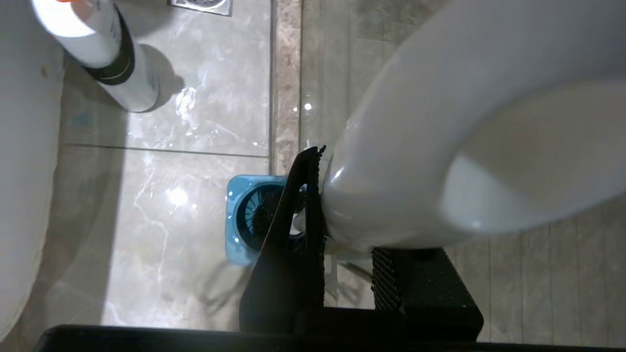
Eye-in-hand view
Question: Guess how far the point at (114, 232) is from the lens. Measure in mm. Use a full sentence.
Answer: From the lens, the point at (114, 232) is about 478 mm away.

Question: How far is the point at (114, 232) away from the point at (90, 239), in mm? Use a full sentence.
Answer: The estimated distance from the point at (90, 239) to the point at (114, 232) is 33 mm.

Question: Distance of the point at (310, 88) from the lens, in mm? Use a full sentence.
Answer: Looking through the camera, the point at (310, 88) is about 539 mm away.

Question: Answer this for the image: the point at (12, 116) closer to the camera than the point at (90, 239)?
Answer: yes

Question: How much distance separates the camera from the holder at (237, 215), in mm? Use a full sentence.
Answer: From where the picture was taken, the holder at (237, 215) is about 355 mm away.

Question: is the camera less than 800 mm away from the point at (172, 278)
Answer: yes

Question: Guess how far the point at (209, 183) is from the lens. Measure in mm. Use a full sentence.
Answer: The point at (209, 183) sits 522 mm from the camera.

